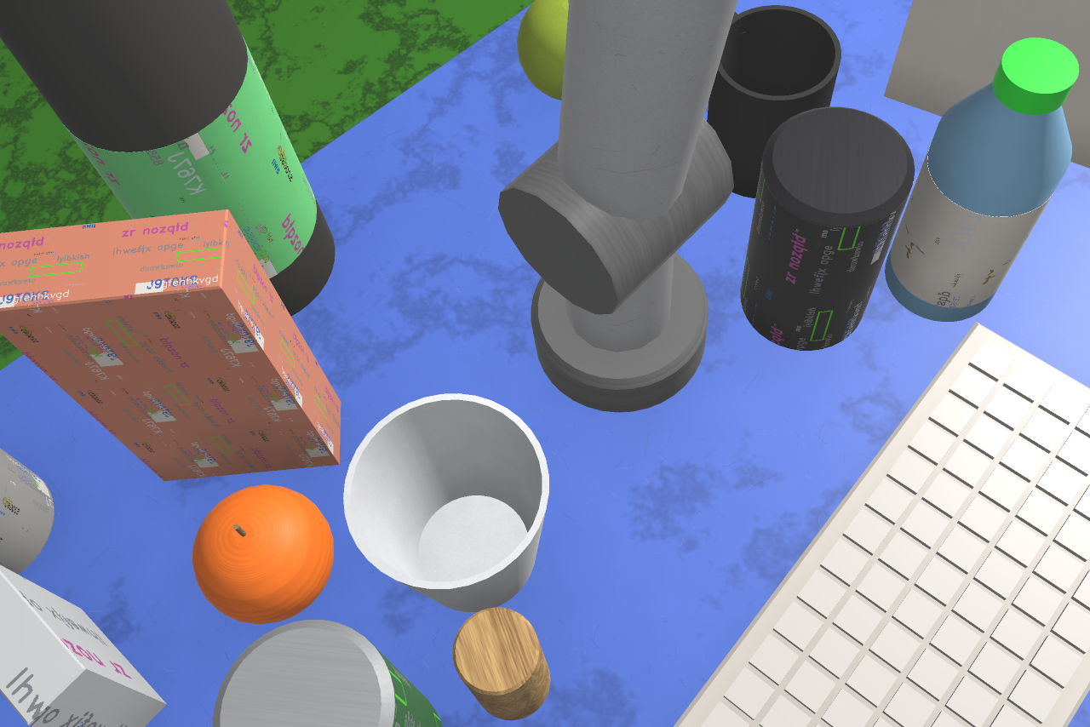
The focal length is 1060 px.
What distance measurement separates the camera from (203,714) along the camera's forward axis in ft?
1.63

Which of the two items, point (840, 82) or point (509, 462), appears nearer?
point (509, 462)

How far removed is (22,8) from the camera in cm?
38.6

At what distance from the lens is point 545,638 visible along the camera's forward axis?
0.50m

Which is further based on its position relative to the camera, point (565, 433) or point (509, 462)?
point (565, 433)

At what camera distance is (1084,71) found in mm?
548

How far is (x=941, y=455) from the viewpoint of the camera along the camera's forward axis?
0.51 metres

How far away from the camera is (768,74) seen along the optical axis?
1.982ft

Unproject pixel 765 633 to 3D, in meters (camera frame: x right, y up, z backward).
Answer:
(0.100, -0.123, -0.481)

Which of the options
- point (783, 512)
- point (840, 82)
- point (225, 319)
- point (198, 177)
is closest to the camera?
point (225, 319)

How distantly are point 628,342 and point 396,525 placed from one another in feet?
0.47

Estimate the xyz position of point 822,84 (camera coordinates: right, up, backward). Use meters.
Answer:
(0.140, 0.141, -0.535)

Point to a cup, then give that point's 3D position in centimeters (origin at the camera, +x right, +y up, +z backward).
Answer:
(450, 500), at (-4.8, -6.8, -53.1)

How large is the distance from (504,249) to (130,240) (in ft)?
0.79

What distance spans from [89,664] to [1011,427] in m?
0.43

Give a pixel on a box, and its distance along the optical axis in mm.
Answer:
(171,343), 428 mm

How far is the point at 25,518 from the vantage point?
51.9 cm

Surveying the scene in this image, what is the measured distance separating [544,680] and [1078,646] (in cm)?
23.5

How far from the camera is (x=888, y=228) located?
0.47 meters
